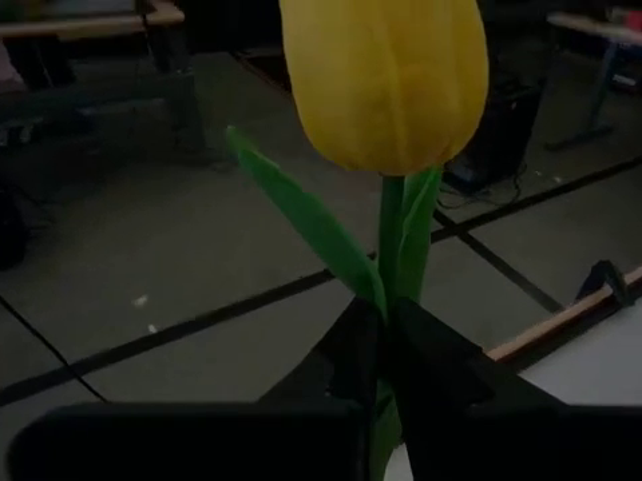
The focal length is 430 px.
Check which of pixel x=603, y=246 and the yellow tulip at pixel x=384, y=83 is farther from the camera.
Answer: pixel x=603, y=246
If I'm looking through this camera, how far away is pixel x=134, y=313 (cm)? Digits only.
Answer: 180.9
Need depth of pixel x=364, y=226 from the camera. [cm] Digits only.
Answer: 221.3
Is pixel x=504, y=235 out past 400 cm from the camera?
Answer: No
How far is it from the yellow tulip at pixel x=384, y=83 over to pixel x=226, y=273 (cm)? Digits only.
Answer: 196.0
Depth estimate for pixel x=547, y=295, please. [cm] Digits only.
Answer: 180.9
